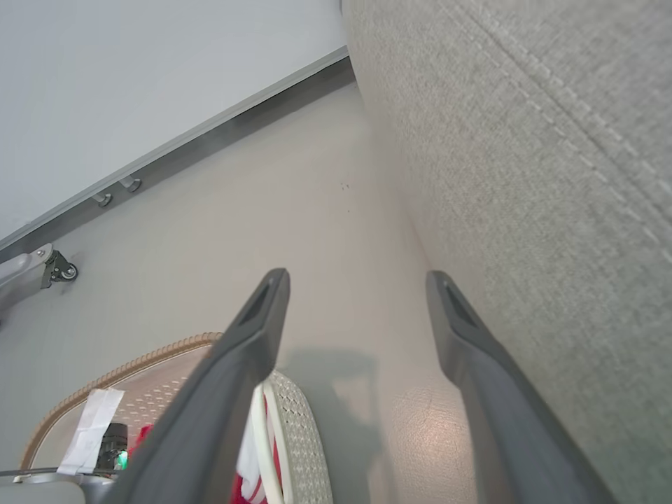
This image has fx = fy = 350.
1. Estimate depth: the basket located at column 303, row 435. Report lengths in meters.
The basket located at column 303, row 435 sits 0.308 meters from the camera.
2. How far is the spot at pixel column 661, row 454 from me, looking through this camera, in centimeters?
The distance from the camera to the spot at pixel column 661, row 454 is 7.7 centimeters.
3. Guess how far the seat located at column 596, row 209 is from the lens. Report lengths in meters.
In camera coordinates, the seat located at column 596, row 209 has a depth of 0.088 meters.
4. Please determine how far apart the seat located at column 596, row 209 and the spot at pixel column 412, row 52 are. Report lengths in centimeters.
Going straight from the seat located at column 596, row 209 to the spot at pixel column 412, row 52 covers 12.3 centimeters.
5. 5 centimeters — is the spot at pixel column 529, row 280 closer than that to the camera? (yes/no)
no
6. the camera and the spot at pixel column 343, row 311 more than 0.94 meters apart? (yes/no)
no
